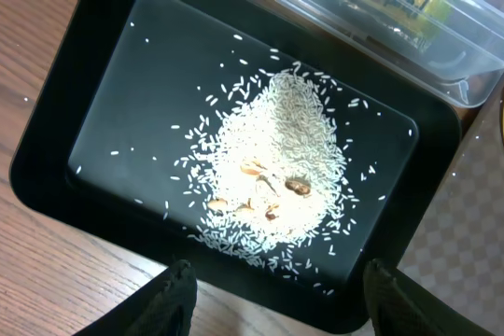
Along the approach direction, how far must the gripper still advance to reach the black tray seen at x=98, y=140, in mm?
around 152mm
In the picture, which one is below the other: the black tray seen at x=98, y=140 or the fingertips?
the fingertips
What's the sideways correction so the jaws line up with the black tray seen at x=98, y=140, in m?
left 0.141m
